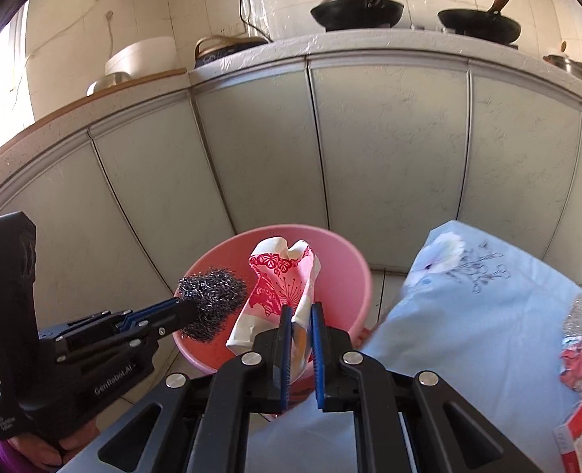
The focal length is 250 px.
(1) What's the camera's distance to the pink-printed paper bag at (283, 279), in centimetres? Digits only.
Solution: 14.7
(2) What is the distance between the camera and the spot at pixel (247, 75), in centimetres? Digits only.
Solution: 56.3
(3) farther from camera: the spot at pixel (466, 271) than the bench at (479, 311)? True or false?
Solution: true
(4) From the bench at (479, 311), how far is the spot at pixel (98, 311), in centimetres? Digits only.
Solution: 69.5
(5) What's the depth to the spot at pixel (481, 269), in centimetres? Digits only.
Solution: 20.5
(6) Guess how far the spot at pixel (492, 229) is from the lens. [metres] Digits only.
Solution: 0.553
